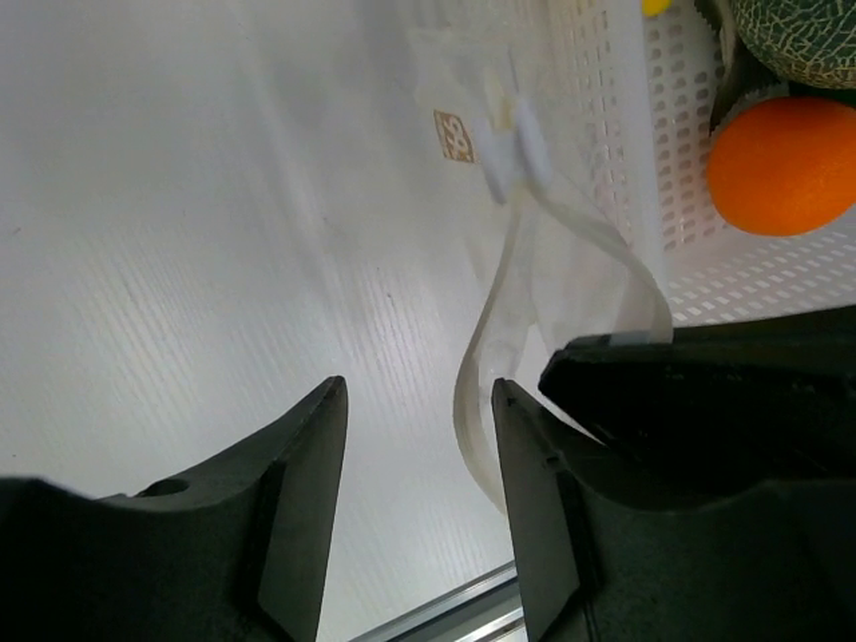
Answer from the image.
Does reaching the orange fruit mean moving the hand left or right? It's right for the orange fruit.
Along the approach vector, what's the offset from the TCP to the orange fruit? Still 15.9 cm.
